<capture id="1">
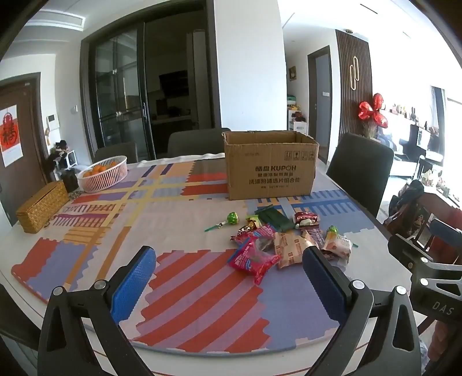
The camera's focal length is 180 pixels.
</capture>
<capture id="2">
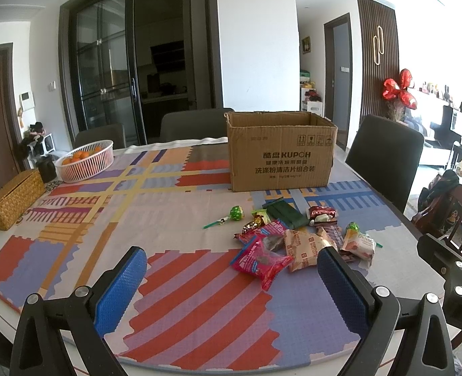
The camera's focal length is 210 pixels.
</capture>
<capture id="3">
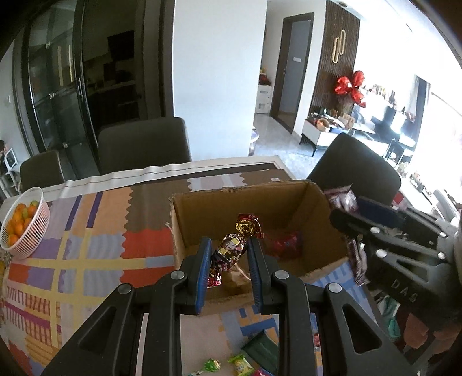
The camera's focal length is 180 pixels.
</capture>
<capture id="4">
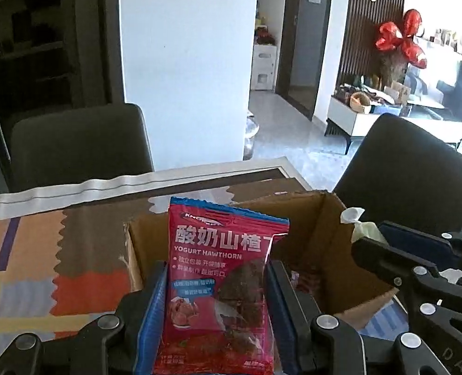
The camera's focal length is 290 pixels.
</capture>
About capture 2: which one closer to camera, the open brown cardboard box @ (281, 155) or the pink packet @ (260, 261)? pink packet
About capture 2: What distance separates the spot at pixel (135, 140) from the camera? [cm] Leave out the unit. 175.8
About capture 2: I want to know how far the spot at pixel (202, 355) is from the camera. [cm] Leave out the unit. 16.8
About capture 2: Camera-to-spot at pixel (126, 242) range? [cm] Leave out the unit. 33.2
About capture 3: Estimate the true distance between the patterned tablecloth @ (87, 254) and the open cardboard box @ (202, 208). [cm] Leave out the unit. 31.1
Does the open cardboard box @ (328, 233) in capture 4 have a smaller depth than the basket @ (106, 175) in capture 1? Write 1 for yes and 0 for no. 1
